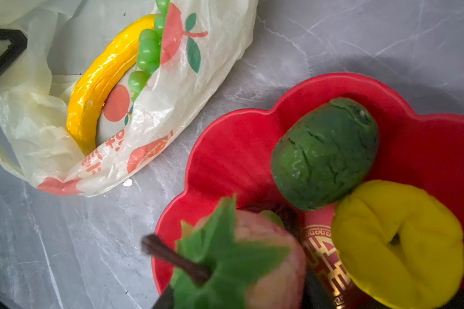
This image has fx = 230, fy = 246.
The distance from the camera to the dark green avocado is 13.2 centimeters.
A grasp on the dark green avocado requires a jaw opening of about 6.8 centimeters.
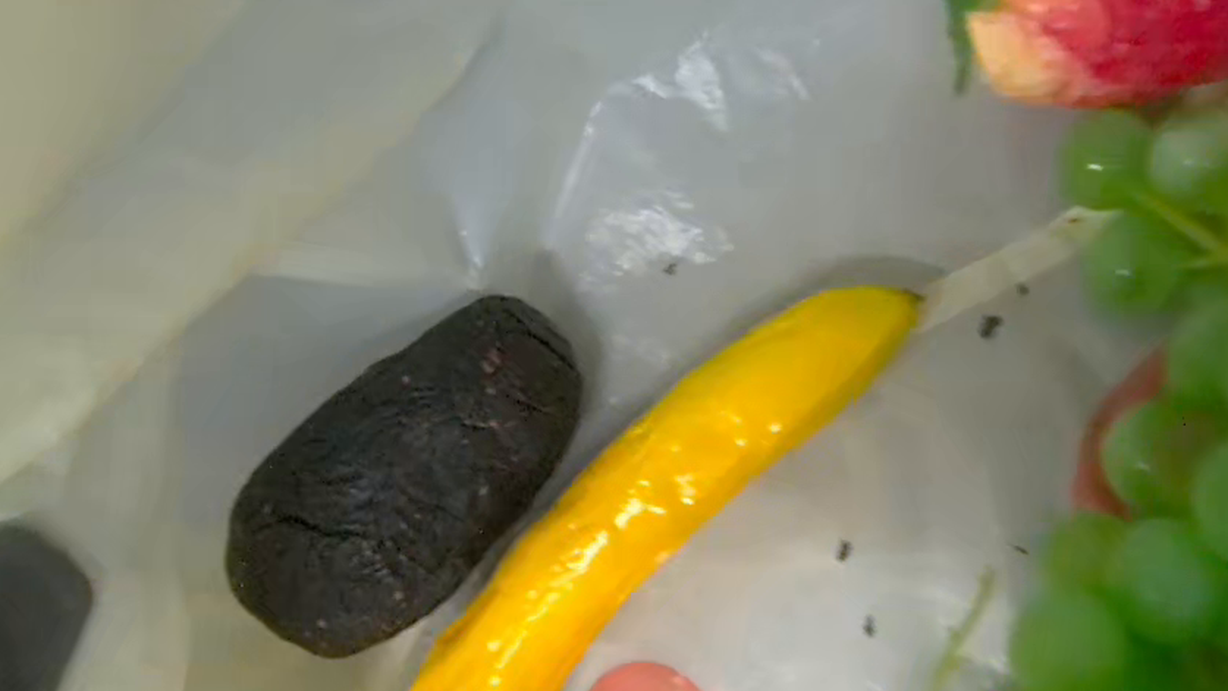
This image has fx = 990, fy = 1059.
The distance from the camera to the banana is 22.3 centimeters.
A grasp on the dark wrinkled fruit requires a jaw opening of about 4.7 centimeters.
